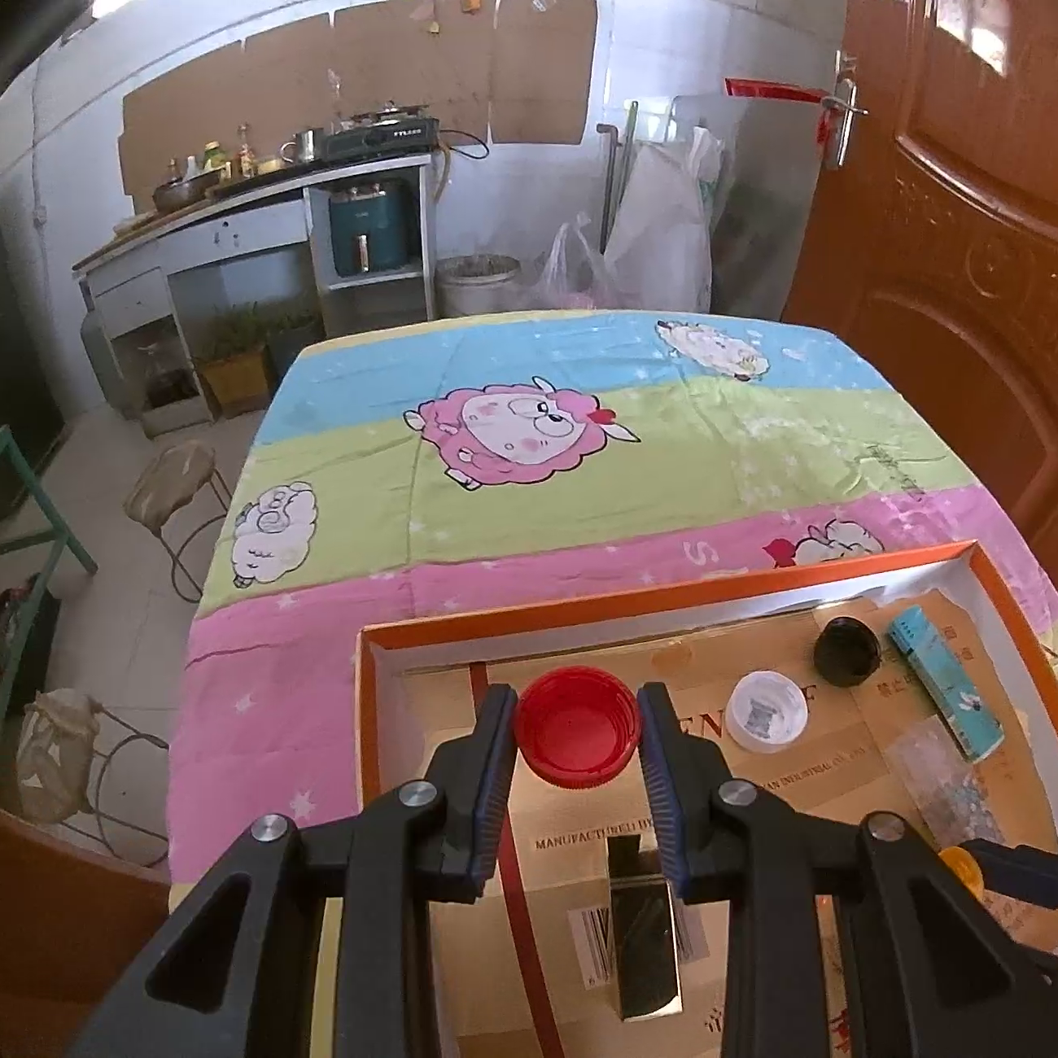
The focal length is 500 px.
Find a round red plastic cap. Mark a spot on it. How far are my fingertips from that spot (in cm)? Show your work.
Where the fingertips would meet: pixel (579, 699), depth: about 13.1 cm
Round red plastic cap: pixel (577, 718), depth: about 12.3 cm
Ahead = object depth - fingertip depth = 12.3 - 13.1 = -0.8 cm
Right of the fingertips: about 0.0 cm
Down from the fingertips: about 0.3 cm
Distance = sqrt(ahead^2 + right^2 + down^2) = sqrt((-0.8)^2 + 0.0^2 + 0.3^2) = 0.9 cm
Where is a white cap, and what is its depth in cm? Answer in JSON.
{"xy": [767, 714], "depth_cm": 16.9}
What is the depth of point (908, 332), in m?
0.572
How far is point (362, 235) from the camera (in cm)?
111.1
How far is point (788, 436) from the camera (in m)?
0.306
